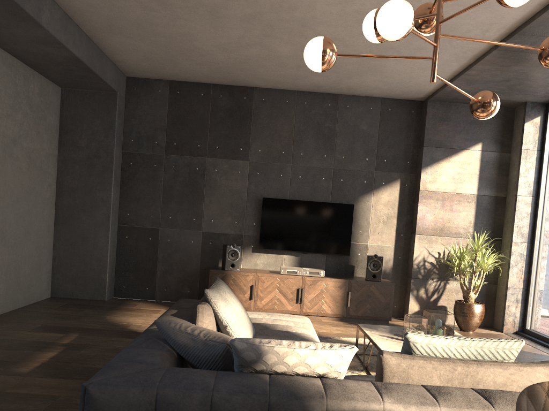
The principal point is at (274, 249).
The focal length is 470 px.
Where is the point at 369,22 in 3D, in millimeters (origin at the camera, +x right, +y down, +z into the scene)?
(555, -1322, 2763)

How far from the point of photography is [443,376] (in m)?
2.00

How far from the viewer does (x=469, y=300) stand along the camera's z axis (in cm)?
609

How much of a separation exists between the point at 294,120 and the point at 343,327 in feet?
9.47

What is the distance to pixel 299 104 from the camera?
6.52 m

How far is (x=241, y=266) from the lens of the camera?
21.7ft

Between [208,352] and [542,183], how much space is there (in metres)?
5.60

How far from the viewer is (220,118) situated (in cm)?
651

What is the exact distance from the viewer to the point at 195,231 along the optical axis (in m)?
6.59

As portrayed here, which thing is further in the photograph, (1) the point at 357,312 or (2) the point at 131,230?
(2) the point at 131,230

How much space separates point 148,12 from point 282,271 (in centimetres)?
332

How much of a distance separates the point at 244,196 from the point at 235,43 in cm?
216

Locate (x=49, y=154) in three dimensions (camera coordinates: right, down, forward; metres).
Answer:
(-2.84, -1.19, 5.96)

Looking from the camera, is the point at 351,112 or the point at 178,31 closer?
the point at 178,31

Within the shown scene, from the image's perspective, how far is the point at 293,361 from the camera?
1.91 meters

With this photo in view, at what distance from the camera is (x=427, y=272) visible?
6.48 meters

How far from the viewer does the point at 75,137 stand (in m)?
6.20

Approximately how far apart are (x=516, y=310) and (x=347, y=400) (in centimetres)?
530

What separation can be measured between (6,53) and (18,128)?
2.51 feet

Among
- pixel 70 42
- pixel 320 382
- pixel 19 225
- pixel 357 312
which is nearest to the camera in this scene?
pixel 320 382

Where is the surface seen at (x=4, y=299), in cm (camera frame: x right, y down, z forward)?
(-295, 56, 518)

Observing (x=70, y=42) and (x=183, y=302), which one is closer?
(x=183, y=302)

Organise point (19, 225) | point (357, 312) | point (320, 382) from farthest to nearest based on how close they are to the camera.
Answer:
1. point (357, 312)
2. point (19, 225)
3. point (320, 382)
